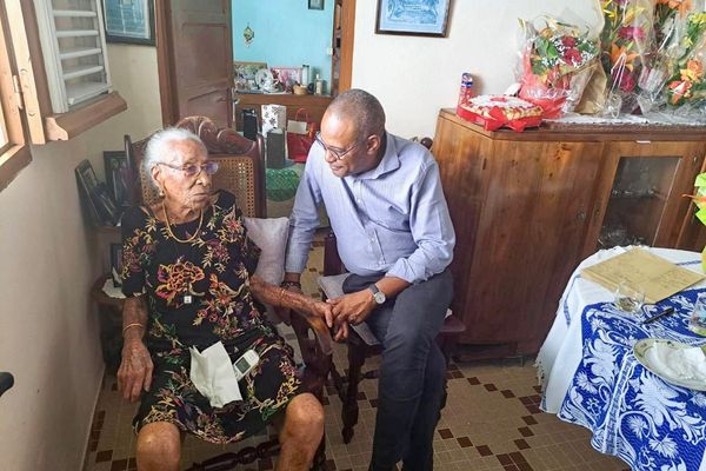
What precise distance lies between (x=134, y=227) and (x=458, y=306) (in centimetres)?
140

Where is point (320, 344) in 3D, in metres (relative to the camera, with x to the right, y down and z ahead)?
(-0.10, 0.33, 1.50)

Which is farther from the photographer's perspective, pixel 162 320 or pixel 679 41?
pixel 679 41

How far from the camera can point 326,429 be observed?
192cm

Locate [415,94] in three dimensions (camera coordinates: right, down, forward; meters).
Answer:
(0.30, -0.67, 2.36)

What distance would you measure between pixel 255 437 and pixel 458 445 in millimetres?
774

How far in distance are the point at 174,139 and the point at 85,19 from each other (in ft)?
2.07

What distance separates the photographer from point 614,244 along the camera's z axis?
2469 millimetres

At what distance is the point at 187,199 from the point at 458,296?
1.28 metres

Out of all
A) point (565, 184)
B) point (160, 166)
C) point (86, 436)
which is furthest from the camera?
point (565, 184)

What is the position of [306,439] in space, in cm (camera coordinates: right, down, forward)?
(-13, 58, 139)

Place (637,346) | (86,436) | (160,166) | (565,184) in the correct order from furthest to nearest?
(565,184) → (86,436) → (160,166) → (637,346)

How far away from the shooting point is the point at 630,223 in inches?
96.9

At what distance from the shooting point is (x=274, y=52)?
5109mm

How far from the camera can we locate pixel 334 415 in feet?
6.54

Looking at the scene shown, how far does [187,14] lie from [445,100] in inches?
62.7

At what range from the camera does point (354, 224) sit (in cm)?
174

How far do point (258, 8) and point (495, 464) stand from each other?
4617 mm

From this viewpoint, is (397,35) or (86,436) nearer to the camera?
(86,436)

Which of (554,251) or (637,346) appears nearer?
(637,346)

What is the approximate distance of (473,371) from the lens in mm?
2334

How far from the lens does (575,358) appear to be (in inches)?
51.4

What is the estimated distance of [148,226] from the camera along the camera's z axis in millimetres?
1466
